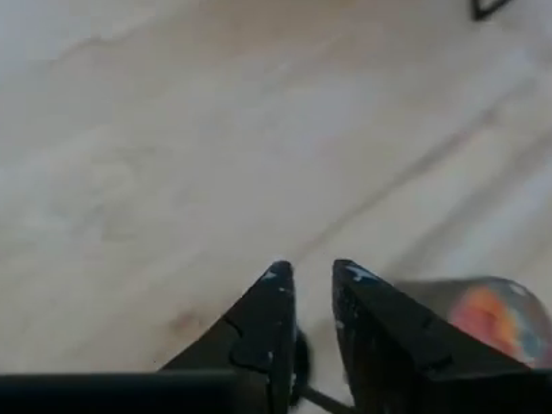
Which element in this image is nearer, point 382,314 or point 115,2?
point 382,314

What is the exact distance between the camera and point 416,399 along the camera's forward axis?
60 millimetres

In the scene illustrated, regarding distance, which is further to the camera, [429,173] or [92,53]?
[429,173]

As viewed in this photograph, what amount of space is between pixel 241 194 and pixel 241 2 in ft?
0.483

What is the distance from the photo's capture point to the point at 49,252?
25.5 cm

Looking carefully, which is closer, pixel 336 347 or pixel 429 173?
pixel 336 347

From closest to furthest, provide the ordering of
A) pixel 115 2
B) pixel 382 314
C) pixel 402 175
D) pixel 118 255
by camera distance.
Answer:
pixel 382 314
pixel 118 255
pixel 115 2
pixel 402 175

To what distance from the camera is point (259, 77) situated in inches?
12.50

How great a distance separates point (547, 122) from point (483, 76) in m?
0.076

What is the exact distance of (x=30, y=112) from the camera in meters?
0.265

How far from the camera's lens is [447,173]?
1.165 ft

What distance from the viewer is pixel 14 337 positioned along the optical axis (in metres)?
0.242

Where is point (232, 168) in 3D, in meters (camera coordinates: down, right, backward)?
(-0.026, -0.030, -0.299)

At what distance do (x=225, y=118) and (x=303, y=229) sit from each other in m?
0.095

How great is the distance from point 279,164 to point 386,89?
4.50 inches

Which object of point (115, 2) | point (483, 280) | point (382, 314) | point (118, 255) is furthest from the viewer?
point (115, 2)

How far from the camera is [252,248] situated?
0.965ft

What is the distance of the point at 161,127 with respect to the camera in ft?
0.948

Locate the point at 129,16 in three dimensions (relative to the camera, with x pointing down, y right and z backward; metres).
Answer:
(-0.131, -0.101, -0.295)

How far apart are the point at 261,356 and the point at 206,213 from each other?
231 mm

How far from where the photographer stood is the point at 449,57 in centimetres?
37.8

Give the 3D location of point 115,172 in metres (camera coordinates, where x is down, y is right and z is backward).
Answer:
(-0.022, -0.102, -0.275)

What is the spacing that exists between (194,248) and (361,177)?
13.5 centimetres
